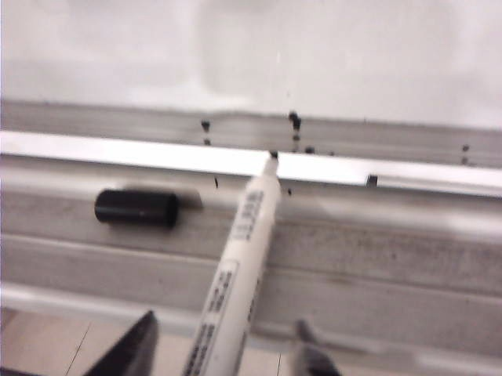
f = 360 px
What is the fingertip distance to the marker at (215, 356) (centimetres)? Number only. -> 3.2
